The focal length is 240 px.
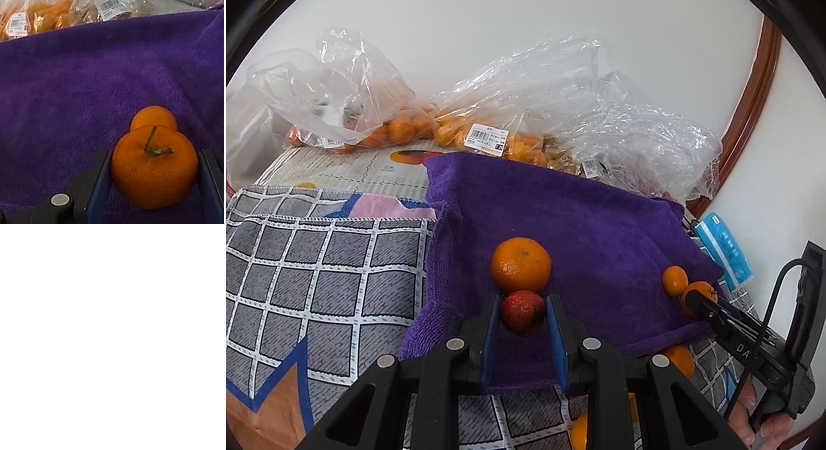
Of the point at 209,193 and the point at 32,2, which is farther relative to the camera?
the point at 32,2

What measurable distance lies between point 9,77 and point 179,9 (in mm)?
217

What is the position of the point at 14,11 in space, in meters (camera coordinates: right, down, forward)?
(-0.165, -0.156, 0.344)

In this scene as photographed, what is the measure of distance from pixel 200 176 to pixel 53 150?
119 mm

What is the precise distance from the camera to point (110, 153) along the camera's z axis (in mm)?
115

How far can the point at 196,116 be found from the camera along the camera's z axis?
0.162 meters

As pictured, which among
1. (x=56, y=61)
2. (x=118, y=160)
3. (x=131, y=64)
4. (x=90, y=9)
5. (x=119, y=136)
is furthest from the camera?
(x=90, y=9)

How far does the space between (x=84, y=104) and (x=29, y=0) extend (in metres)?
0.221

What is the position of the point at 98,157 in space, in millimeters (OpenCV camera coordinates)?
(-7, 21, 110)

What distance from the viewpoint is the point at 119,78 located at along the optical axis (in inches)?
8.77

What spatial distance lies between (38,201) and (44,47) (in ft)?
0.580

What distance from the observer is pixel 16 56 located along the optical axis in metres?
0.272

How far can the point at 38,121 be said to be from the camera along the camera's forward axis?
0.209m

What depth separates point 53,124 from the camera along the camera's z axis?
202 millimetres

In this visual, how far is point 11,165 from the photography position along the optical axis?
0.181m

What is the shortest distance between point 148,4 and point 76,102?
14.6cm

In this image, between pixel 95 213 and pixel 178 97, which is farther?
pixel 178 97

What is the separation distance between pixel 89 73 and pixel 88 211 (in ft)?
0.588

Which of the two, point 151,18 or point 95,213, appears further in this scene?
point 151,18

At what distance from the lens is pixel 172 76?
0.655 ft

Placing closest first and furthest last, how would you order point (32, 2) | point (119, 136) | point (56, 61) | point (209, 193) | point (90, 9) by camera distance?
point (209, 193) < point (119, 136) < point (56, 61) < point (90, 9) < point (32, 2)

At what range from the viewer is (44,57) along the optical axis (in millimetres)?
269

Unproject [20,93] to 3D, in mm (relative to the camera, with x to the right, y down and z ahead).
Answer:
(-99, -18, 246)
